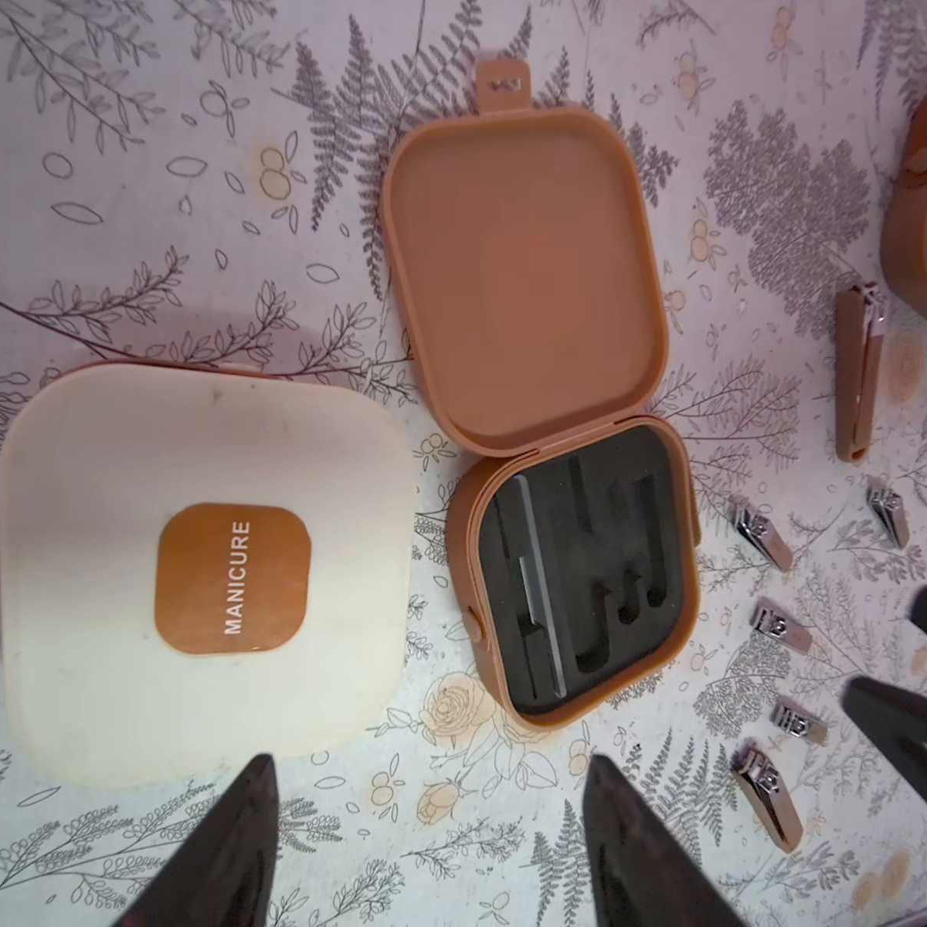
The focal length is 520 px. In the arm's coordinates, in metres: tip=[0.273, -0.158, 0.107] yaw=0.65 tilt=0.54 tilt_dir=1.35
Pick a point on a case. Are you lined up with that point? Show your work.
Case: at (514, 207)
Going straight down, the gripper lands at: (344, 630)
Error right in the image ≈ 0.072 m
Error up in the image ≈ 0.129 m
Image right, in the arm's axes = (cos(yaw), sin(yaw)) = (cos(0.65), sin(0.65)) = (0.796, 0.605)
Image up, in the arm's axes = (-sin(yaw), cos(yaw)) = (-0.605, 0.796)
Move = error right × image right + error up × image up = 0.072 × (0.796, 0.605) + 0.129 × (-0.605, 0.796) = (-0.021, 0.146) m
New position = tip + move = (0.273, -0.158) + (-0.021, 0.146) = (0.252, -0.012) m
Length of the move = √((-0.021)² + 0.146²) = 0.148 m
Lined up (within 0.02 m)? 0.148 ≥ 0.02, so no
